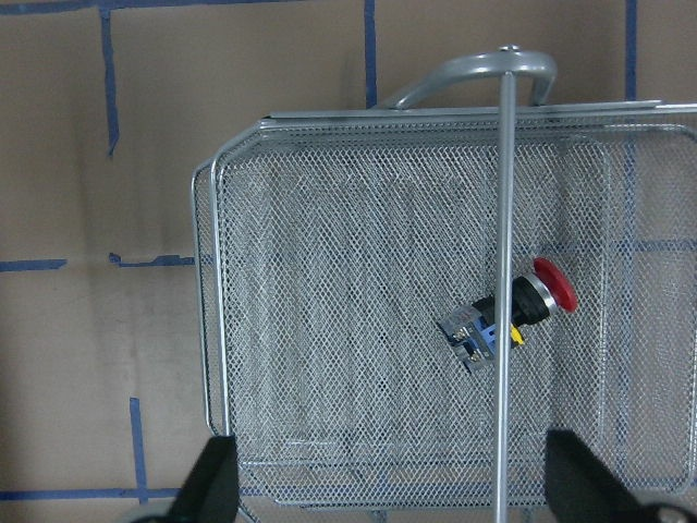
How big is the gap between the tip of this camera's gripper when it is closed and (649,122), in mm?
262

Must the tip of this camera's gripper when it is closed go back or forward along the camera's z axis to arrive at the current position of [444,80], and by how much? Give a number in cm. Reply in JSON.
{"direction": "forward", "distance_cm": 7.2}

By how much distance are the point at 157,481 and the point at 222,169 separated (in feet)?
1.119

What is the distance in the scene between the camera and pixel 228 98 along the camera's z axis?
18.49 inches

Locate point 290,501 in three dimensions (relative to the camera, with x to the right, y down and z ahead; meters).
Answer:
(-0.047, 0.186, 0.392)

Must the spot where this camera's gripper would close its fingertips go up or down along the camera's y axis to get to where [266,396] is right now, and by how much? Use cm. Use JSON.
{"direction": "down", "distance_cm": 6.8}

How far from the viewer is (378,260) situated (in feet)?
1.492

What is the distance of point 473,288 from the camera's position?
18.10 inches

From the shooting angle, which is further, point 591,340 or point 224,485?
point 591,340

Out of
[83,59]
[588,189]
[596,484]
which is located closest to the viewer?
[596,484]

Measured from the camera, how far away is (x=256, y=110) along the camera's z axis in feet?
1.543

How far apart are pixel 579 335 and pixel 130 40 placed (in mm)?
490

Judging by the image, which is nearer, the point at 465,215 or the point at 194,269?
the point at 465,215

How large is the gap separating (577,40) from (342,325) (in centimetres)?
33.6

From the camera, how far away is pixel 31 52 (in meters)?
0.468

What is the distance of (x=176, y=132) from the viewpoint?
474 mm

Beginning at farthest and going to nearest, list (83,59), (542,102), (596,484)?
1. (83,59)
2. (542,102)
3. (596,484)

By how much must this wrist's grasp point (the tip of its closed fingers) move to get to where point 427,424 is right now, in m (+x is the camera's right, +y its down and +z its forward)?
(0.060, 0.095, 0.316)

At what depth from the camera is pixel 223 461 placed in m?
0.130

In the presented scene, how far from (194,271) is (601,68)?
42.3 cm

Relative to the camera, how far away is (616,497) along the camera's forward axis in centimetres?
11.0

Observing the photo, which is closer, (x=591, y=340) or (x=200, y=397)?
(x=591, y=340)

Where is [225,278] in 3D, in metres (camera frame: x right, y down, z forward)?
(-0.098, 0.013, 0.399)

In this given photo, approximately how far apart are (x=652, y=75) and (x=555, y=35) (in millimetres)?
97

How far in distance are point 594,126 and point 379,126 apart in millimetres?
129

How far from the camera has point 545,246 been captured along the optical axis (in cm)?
44.8

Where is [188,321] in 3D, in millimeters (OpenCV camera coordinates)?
(-158, 59, 494)
